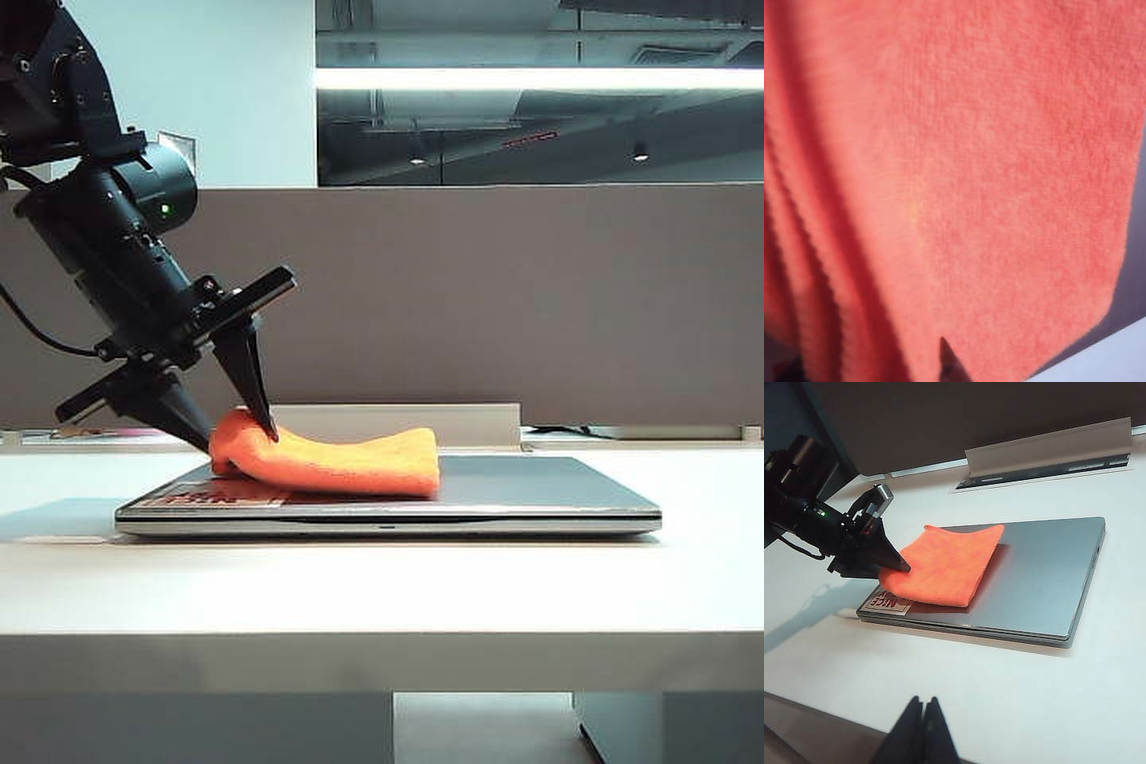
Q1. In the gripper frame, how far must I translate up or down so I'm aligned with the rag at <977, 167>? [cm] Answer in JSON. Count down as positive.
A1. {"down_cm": -2.4}

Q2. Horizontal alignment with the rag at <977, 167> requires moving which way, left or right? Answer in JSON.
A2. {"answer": "right"}

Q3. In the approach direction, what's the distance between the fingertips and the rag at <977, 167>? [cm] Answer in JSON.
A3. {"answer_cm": 6.0}

